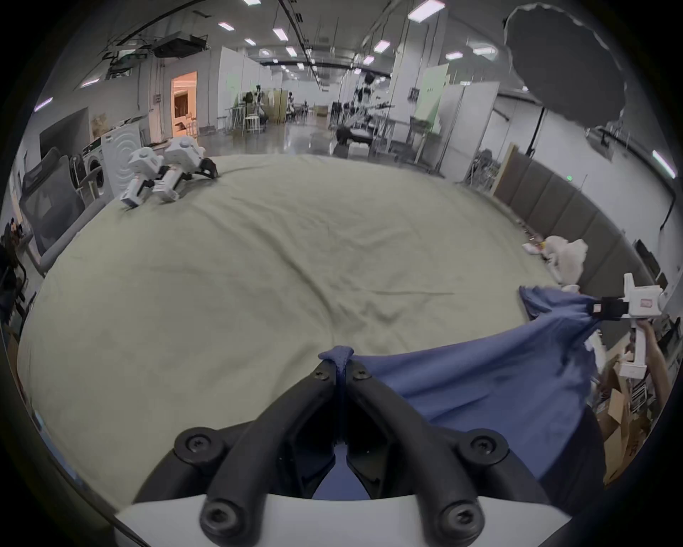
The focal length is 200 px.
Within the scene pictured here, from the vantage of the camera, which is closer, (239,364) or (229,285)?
(239,364)

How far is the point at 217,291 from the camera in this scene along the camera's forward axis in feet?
0.851

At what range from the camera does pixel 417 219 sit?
0.510 meters

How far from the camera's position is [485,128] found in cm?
167.5

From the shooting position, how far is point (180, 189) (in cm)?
46.7

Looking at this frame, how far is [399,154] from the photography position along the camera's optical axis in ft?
12.186

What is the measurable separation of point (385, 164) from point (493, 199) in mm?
2398

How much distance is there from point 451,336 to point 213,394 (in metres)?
0.323

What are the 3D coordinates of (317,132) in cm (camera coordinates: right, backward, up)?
(-64.3, -436.1, 365.6)

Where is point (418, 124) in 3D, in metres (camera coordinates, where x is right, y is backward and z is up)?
(1.357, -2.779, 2.649)

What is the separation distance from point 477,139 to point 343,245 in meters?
2.874

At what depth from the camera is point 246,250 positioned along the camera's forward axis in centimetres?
32.7

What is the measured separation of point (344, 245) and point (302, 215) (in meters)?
0.135

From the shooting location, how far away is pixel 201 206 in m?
0.417

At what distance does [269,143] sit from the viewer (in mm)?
3160

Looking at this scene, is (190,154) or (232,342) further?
(190,154)

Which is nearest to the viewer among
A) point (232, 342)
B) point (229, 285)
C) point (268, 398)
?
point (268, 398)

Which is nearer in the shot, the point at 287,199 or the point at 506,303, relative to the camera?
the point at 506,303

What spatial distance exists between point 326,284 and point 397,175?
0.711m

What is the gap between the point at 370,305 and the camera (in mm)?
285

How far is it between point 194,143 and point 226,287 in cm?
53.2

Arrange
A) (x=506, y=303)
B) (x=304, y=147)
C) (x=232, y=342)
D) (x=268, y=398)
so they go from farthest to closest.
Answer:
1. (x=304, y=147)
2. (x=506, y=303)
3. (x=232, y=342)
4. (x=268, y=398)

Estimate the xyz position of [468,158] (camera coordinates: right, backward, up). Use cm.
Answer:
(173.1, -211.9, 158.1)
